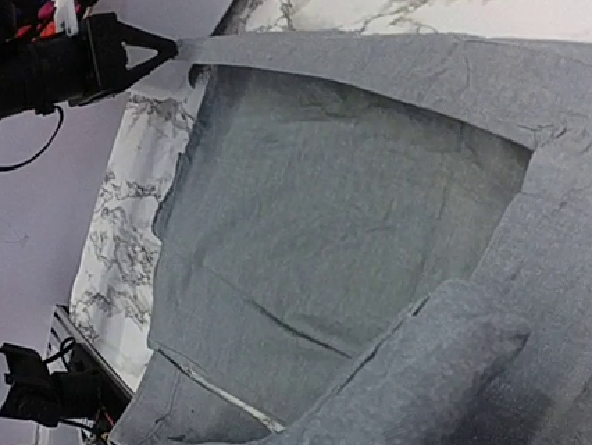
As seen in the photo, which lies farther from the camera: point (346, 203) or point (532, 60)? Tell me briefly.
Point (346, 203) is more distant.
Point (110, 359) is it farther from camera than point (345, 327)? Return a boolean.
True
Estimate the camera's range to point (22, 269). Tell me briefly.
The depth is 684 millimeters.
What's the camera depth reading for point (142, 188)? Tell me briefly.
Roughly 595 millimeters.
